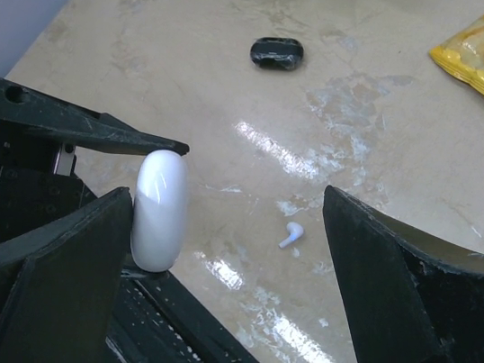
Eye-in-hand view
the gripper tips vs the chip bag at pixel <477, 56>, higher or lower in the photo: lower
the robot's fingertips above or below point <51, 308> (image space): above
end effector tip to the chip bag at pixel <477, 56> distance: 33.8 centimeters
